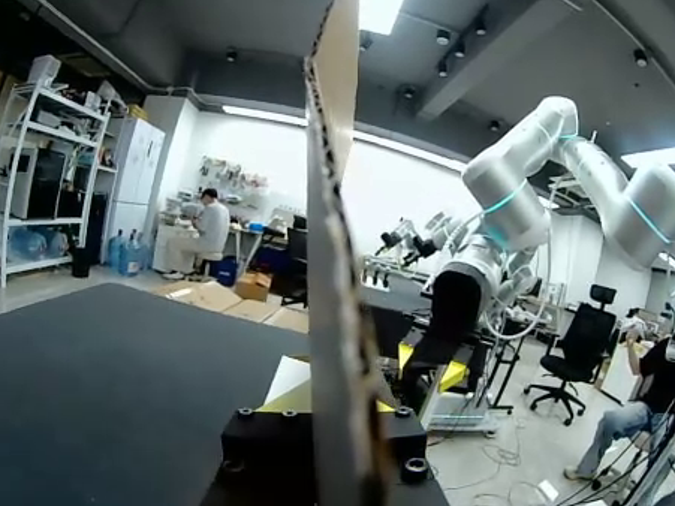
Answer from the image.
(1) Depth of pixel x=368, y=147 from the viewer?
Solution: 5.06 meters.
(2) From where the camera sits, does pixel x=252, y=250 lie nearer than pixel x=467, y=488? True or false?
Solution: False.
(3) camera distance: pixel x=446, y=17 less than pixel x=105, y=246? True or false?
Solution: True.
